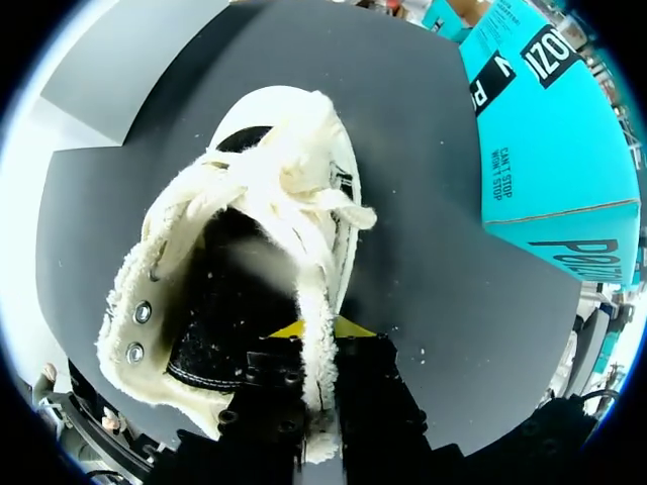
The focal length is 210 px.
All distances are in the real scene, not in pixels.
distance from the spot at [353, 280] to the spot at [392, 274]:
2.9 centimetres
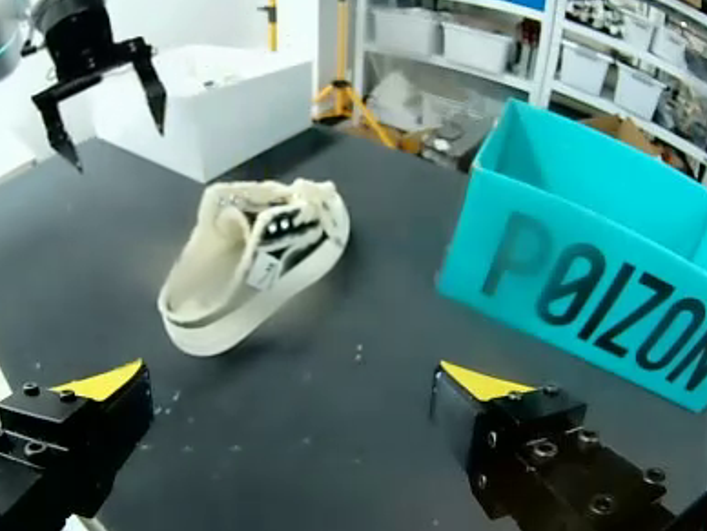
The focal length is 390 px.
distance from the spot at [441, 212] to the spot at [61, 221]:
56.6 centimetres
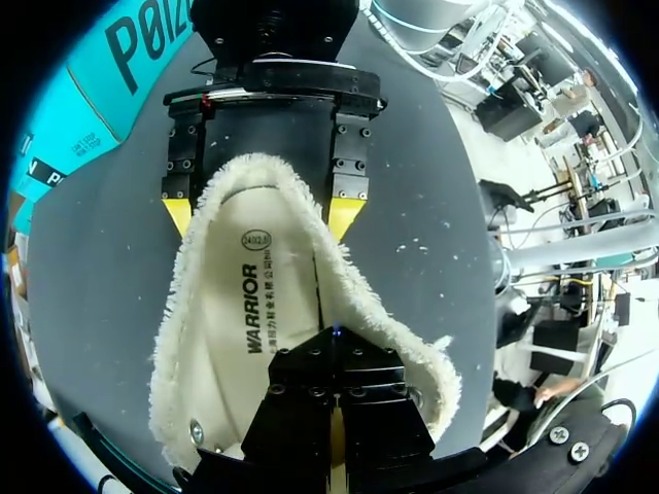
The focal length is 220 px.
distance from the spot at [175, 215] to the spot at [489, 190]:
98.6 centimetres
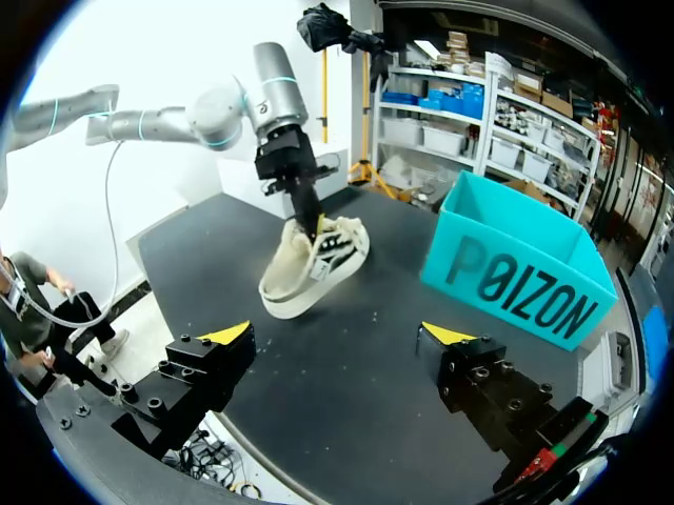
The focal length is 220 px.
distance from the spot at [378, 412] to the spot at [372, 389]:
3.5 centimetres
